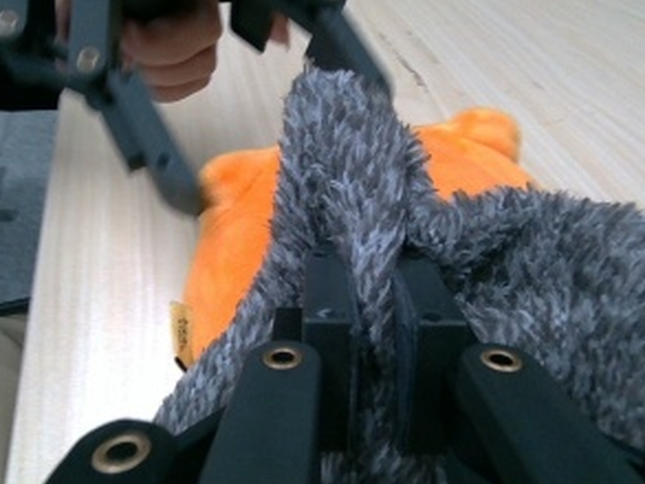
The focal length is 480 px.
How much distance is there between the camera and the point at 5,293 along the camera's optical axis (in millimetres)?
1051

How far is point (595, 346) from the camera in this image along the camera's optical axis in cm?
8.3

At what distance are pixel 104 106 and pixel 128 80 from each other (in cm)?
1.2

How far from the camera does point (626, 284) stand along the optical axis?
87mm

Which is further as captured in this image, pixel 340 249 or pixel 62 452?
pixel 62 452

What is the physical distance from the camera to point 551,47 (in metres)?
0.395

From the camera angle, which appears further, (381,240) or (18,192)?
(18,192)

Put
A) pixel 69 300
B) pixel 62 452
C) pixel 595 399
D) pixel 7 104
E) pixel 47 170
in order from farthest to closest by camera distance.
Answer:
pixel 47 170
pixel 7 104
pixel 69 300
pixel 62 452
pixel 595 399

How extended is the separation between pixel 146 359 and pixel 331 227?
0.499ft

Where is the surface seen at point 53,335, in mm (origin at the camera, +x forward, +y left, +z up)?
(219, 125, -44)

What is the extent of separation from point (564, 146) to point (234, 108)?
0.223 meters

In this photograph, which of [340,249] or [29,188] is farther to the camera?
[29,188]

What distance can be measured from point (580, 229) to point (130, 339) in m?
0.191

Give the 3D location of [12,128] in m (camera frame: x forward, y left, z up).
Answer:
(1.472, 0.970, 0.355)

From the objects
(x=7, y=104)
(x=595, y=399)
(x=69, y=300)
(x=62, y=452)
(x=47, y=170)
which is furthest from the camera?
(x=47, y=170)

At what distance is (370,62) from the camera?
14.6 cm

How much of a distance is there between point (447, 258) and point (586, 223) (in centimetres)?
2.9

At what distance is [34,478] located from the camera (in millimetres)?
178

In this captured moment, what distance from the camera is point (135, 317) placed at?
22.5 centimetres

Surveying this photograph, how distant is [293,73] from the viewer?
1.223 ft

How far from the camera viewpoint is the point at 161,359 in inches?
8.29

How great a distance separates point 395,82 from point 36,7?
0.891 feet

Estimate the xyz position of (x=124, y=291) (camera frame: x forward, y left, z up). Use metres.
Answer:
(0.235, 0.098, -0.025)
